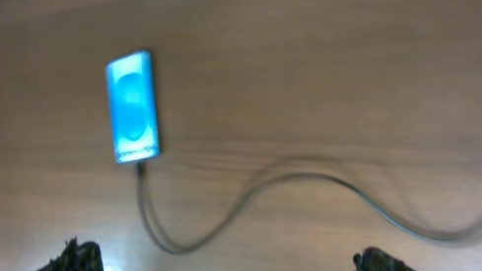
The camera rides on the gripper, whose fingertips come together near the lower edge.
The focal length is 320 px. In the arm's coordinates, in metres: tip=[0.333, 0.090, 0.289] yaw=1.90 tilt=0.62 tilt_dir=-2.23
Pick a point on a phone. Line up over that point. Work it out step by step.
Phone: pixel (130, 69)
Spot straight below the gripper: (328, 191)
Offset right in the image ≈ -0.282 m
Offset up in the image ≈ 0.174 m
Image right, in the arm's axes = (cos(yaw), sin(yaw)) = (cos(1.90), sin(1.90)) = (-0.323, 0.946)
Image up, in the arm's axes = (-sin(yaw), cos(yaw)) = (-0.946, -0.323)
Move = offset right × image right + offset up × image up = -0.282 × (-0.323, 0.946) + 0.174 × (-0.946, -0.323) = (-0.074, -0.323) m
Target = tip + move = (0.333, 0.090) + (-0.074, -0.323) = (0.259, -0.233) m
Length of the move = √((-0.074)² + (-0.323)²) = 0.331 m
Lined up before the move (within 0.02 m)? 0.331 ≥ 0.02, so no
